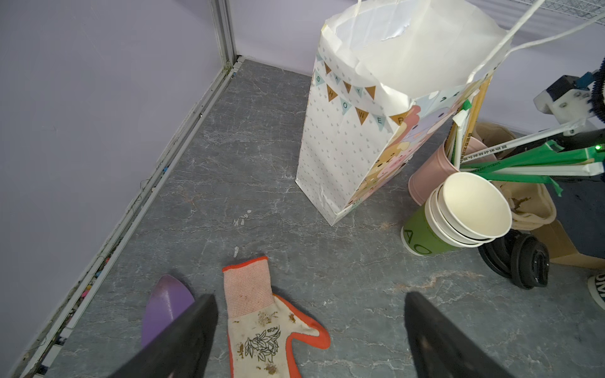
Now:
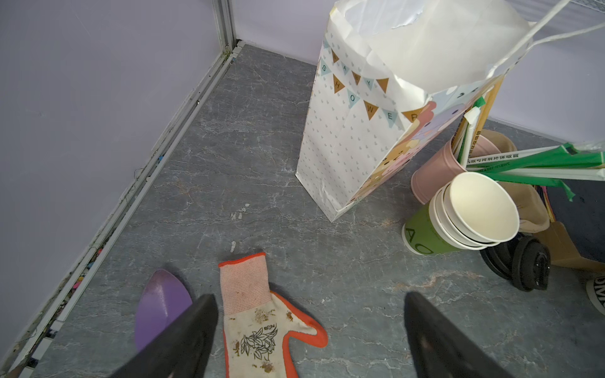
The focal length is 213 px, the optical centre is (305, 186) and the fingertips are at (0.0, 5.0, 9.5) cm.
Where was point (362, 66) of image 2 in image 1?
[351, 76]
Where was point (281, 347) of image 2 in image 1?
[284, 349]
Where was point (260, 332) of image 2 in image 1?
[264, 334]
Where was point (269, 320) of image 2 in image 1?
[272, 322]
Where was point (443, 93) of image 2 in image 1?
[426, 98]
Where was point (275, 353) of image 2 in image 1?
[279, 355]
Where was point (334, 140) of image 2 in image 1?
[330, 145]
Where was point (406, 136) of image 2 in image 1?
[395, 138]
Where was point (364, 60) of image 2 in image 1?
[353, 70]
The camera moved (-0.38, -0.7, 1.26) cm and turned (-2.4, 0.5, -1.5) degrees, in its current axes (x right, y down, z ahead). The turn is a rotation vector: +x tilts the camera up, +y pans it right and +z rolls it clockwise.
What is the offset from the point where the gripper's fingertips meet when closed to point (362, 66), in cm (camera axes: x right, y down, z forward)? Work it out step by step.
Match in image 1: (351, 76)
Lens distortion: small
With the camera's turn undone = (351, 76) rotated by (2.4, -0.5, 1.5) degrees = (353, 66)
Shift in x = 353 − 362 = -9 px, too small to triangulate
Depth ≈ 16.9 cm
Right of the camera ≈ 4.5 cm
Down from the camera ≈ -8.9 cm
From the fingertips = (right, down, depth) − fingertips = (4.5, -8.9, 16.9) − (0.0, 5.0, 9.5) = (4.5, -13.9, 7.4) cm
If I closed now, would that point be between the fingertips? no
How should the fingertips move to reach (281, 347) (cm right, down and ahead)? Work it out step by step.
Match in image 1: (284, 349)
Lens distortion: small
With the camera's turn undone = (284, 349) rotated by (2.4, -0.5, 1.5) degrees = (279, 335)
Shift in y = 335 − 347 = -12 px
Pixels from centre = 335 − 186 = 149 px
Depth = (focal length × move down − pixels from centre × move ahead) / shift = (213 × (-0.7) − 149 × 1.26) / (-12) = (-149.1 − 187.74) / (-12) = -336.84 / (-12) = 28.1 cm
Right of the camera ≈ -3.2 cm
Down from the camera ≈ 20.0 cm
From the fingertips = (right, down, depth) − fingertips = (-3.2, 20.0, 28.1) − (0.0, 5.0, 9.5) = (-3.2, 15.0, 18.6) cm
If I closed now, would that point be between the fingertips? no
